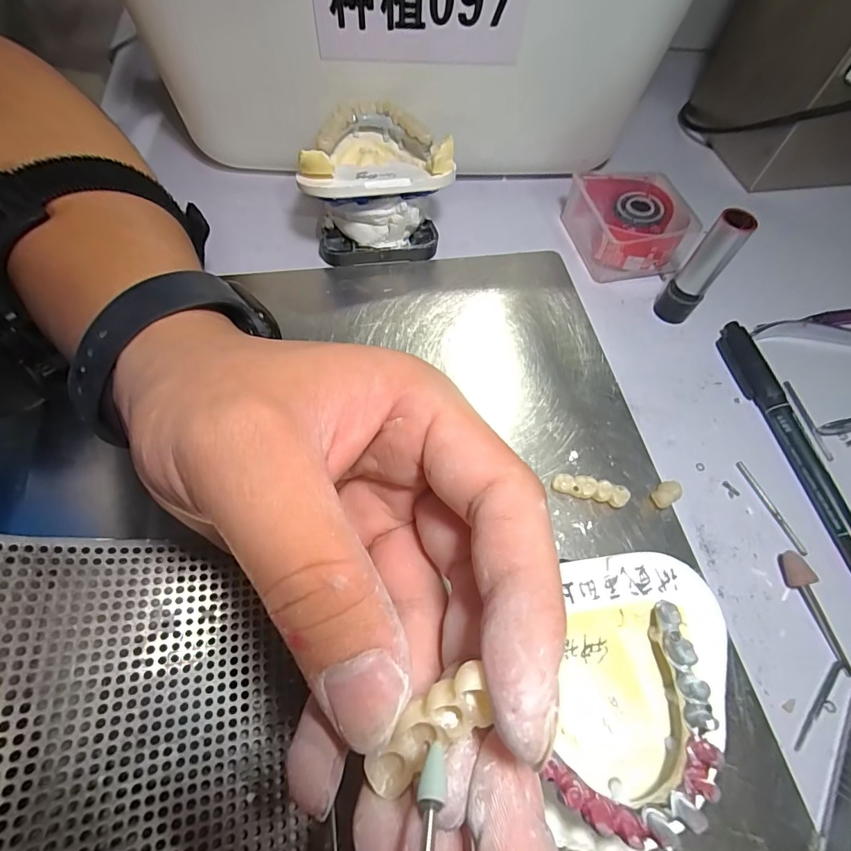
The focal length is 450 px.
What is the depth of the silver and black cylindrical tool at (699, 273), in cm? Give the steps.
Edges: (746, 211), (662, 320)
Real size across the line of sight ≈ 6.9 cm
Size in the image = √((746 − 662)² + (320 − 211)²) = 138 px
Distance from the camera = focal length × real size ÷ size in the image = 450 × 6.9 ÷ 138 = 22.5 cm
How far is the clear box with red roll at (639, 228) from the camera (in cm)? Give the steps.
Edges: (563, 225), (702, 225)
Real size across the line of sight ≈ 8.1 cm
Size in the image = 702 − 563 = 139 px
Distance from the camera = focal length × real size ÷ size in the image = 450 × 8.1 ÷ 139 = 26.2 cm
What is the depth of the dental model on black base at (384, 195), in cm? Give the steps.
Edges: (372, 102), (372, 264)
Real size across the line of sight ≈ 9.0 cm
Size in the image = 264 − 102 = 162 px
Distance from the camera = focal length × real size ÷ size in the image = 450 × 9.0 ÷ 162 = 25.0 cm
